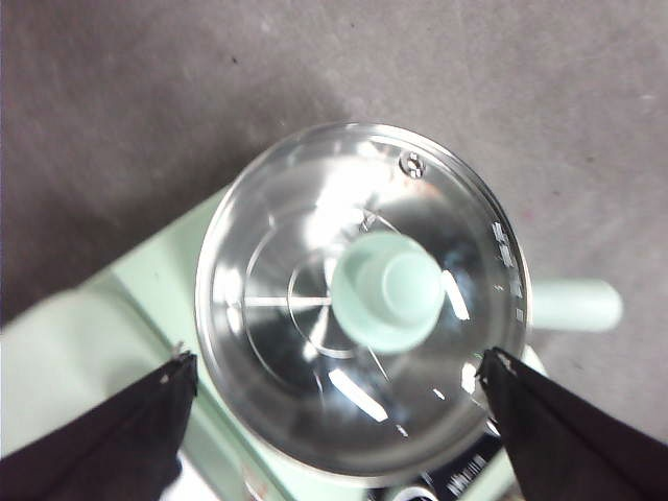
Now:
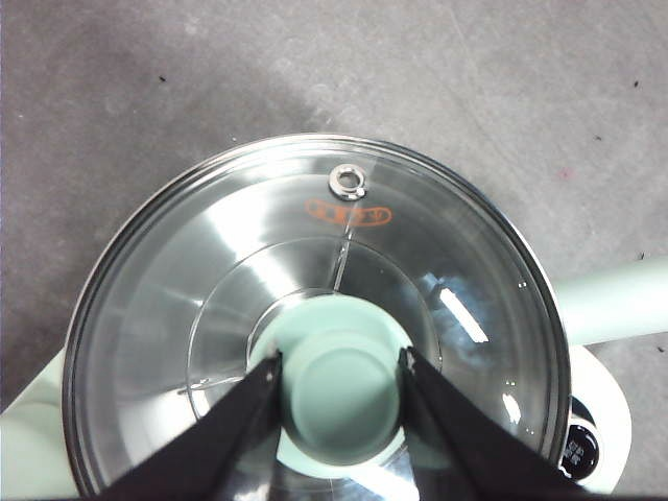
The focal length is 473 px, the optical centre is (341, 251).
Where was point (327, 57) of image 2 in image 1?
[367, 79]
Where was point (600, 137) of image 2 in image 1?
[558, 193]
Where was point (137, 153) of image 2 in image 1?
[201, 114]
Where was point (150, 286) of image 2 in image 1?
[259, 201]
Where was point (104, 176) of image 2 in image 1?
[170, 126]
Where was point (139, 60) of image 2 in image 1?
[219, 40]
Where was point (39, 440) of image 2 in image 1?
[116, 310]
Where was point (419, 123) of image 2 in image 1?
hidden
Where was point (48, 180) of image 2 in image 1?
[122, 116]
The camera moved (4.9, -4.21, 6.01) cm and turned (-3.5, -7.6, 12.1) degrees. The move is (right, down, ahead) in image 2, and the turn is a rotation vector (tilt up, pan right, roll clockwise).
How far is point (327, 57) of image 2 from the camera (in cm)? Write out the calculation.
In image 1: (367, 79)
Lens distortion: small
Corrected for the turn = (367, 79) rotated by (3.5, 7.6, -12.1) degrees = (390, 35)
Disparity in x = 390 - 327 = 63 px
Pixels from centre = 390 - 341 = 49 px
Depth = (focal length * move right - pixels from centre * move ahead) / disparity = (473 * 4.9 - 49 * 6.01) / 63 = (2317.7 - 294.49) / 63 = 2023.21 / 63 = 32.1 cm
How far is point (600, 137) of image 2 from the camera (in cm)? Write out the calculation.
In image 1: (558, 193)
Lens distortion: small
Corrected for the turn = (558, 193) rotated by (3.5, 7.6, -12.1) degrees = (620, 103)
Disparity in y = 103 - 137 = -34 px
Pixels from centre = 103 - 251 = -148 px
Depth = (focal length * move down - pixels from centre * move ahead) / disparity = (473 * (-4.21) - (-148) * 6.01) / (-34) = (-1991.33 - (-889.48)) / (-34) = -1101.85 / (-34) = 32.4 cm
